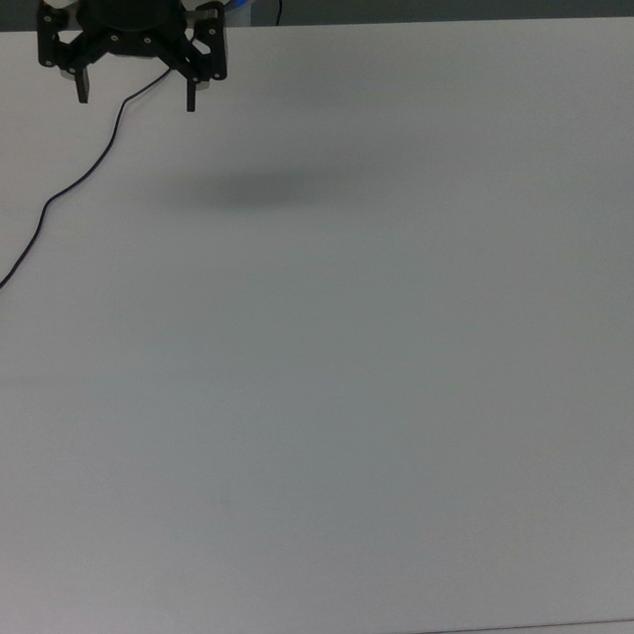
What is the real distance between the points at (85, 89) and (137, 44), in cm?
8.1
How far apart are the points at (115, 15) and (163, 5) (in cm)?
3.5
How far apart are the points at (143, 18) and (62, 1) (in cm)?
7.8
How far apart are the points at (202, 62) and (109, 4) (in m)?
0.115
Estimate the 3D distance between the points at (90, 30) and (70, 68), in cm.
4.6
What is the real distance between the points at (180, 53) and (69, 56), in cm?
9.2
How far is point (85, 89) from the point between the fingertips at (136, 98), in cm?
4.4
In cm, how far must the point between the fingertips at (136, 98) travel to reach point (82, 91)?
4.9
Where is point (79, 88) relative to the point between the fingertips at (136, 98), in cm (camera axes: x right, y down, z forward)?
-4.4, -0.1, -2.6
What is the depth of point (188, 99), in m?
0.674
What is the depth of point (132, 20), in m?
0.560
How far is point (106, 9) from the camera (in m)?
0.554
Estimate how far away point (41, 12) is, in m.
0.589
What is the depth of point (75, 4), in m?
0.596
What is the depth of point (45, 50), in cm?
62.1
